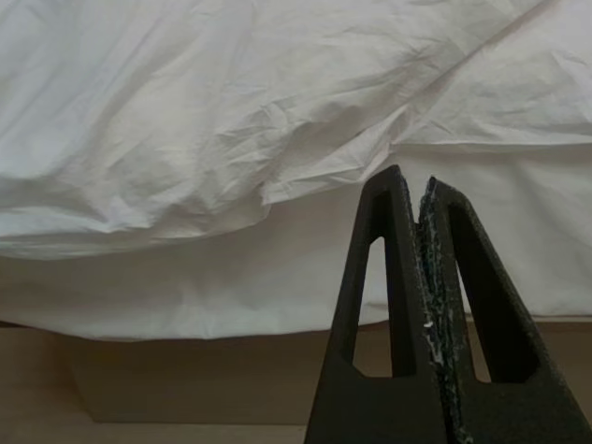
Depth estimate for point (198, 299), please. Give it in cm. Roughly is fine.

About 62 cm

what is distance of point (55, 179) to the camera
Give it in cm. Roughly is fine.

About 51 cm

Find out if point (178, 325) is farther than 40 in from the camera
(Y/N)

N

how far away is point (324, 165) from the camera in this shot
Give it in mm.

About 461 mm

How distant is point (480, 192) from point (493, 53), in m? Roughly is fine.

About 0.13 m

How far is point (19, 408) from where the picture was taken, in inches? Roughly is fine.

About 36 in

